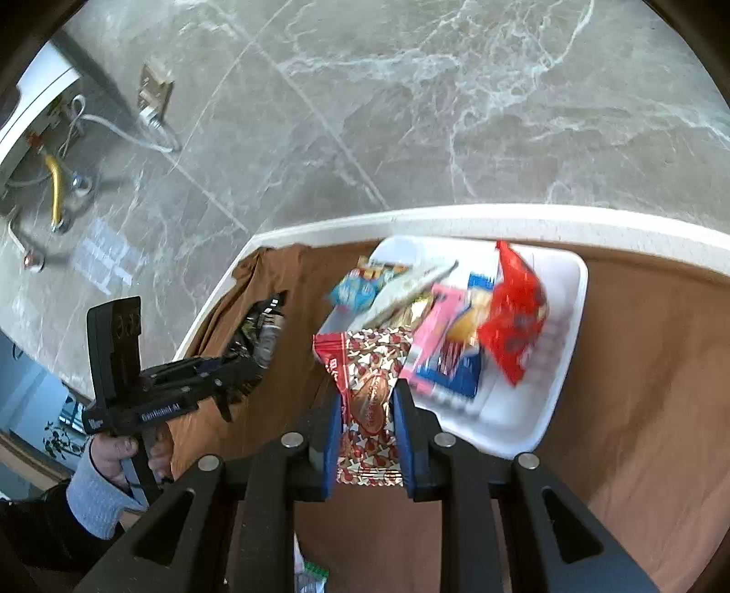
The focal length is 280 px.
Q1. i need the depth for the spot at 487,434
A1. Approx. 7.5 inches

Q2. distance the spot at 487,434 and the black bag at 263,329
A2. Approx. 8.7 inches

Q3. What is the distance between the camera and the grey marble floor at 411,114?
A3. Approx. 9.0 inches

Q4. the black bag at 263,329 further than 4 inches from cam
A4. Yes

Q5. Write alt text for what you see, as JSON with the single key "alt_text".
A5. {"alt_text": "A wide-angle view of a black gripper near a shiny red packet, with a white tray of colourful packets on a brown cloth and a hand holding another black gripper at the left."}

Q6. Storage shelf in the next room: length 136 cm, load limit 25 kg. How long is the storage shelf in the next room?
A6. The storage shelf in the next room is 136 cm long.

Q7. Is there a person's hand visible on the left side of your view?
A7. Yes, a hand is visible at the lower left, holding a black device.

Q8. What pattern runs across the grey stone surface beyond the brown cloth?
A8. It has irregular white veins running through it, like marble.

